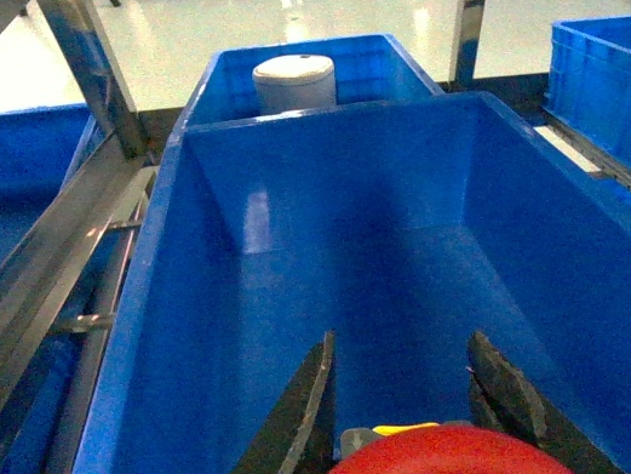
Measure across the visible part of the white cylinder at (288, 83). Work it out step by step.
True size ≈ 13.8 cm
Edges: (256, 88), (335, 77)
Size in the image = √((335 - 256)² + (88 - 77)²) = 80 px
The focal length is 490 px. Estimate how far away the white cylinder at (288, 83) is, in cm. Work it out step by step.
Distance = focal length × true size / size in the image = 490 × 13.8 / 80 = 84.5 cm
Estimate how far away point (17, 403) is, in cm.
49.8
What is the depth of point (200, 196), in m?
0.506
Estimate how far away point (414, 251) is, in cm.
60.0
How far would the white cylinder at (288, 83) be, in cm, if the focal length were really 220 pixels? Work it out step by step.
Distance = focal length × true size / size in the image = 220 × 13.8 / 80 = 38.0 cm
